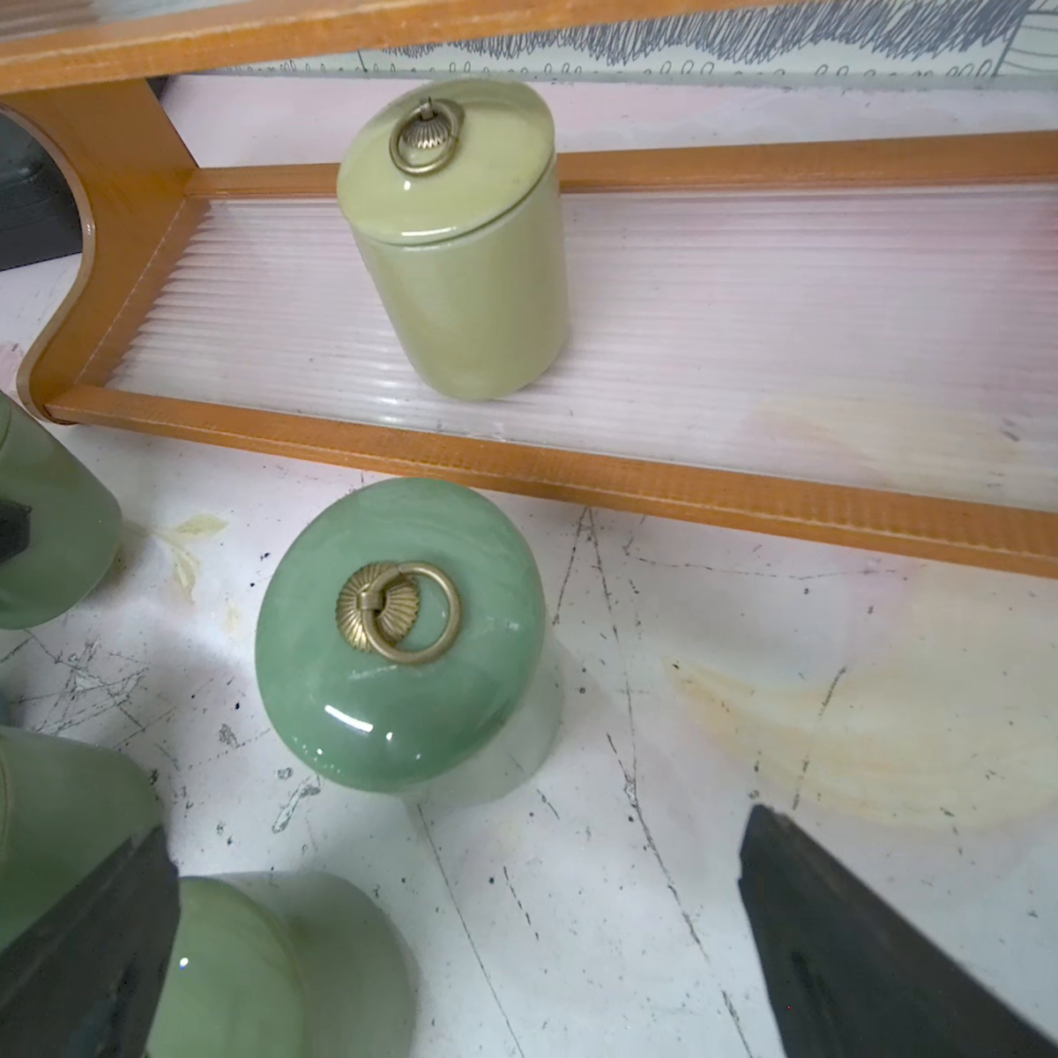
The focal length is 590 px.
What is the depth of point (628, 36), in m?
0.37
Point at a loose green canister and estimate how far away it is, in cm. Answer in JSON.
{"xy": [403, 642], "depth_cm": 14.2}
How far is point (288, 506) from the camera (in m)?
0.29
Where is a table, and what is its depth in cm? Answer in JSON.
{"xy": [808, 695], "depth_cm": 19.9}
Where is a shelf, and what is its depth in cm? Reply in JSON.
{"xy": [622, 484], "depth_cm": 22.3}
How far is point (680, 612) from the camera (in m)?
0.22
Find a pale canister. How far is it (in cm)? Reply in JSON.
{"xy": [459, 249], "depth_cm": 19.6}
